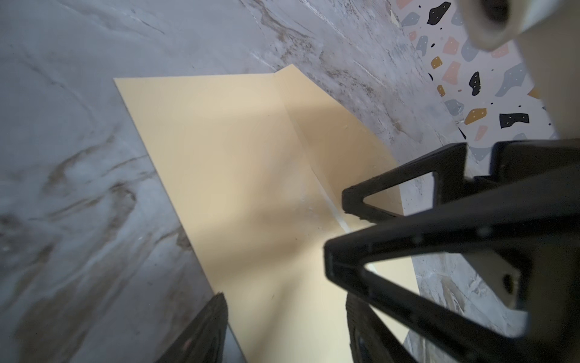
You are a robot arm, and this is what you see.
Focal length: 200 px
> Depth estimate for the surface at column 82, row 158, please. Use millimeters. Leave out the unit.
88
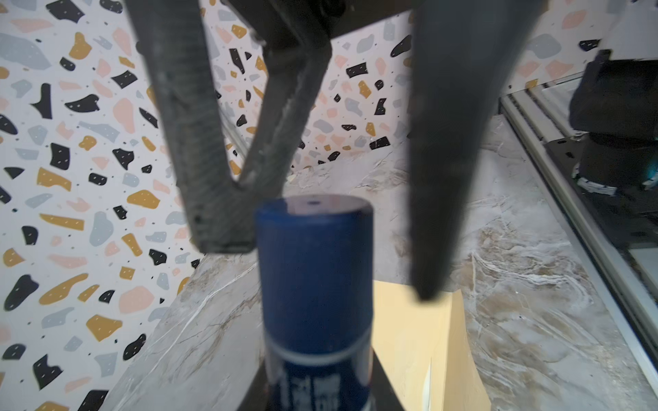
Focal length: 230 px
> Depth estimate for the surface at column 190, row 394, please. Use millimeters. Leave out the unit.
347
